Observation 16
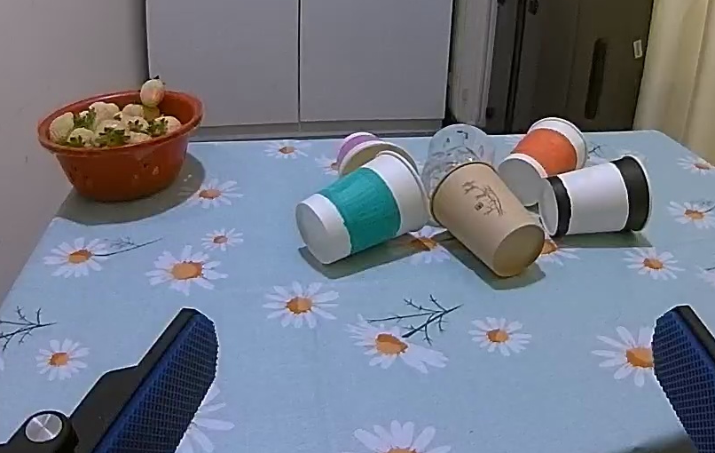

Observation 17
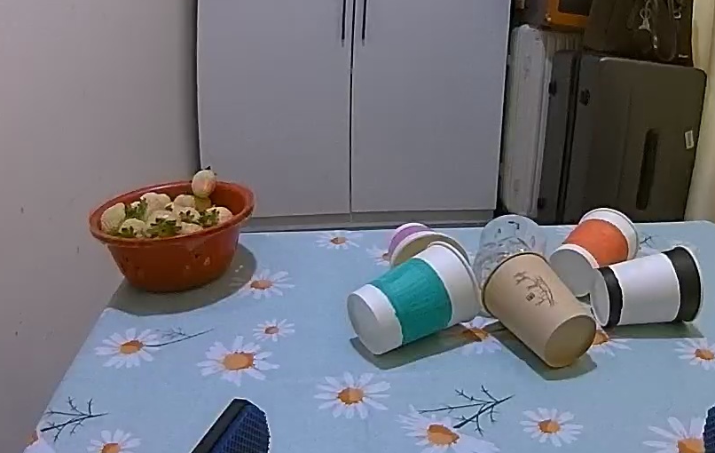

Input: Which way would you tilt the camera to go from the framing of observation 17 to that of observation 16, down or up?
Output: down
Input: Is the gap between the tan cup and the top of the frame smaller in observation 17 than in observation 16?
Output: no
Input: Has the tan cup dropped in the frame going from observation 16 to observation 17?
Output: yes
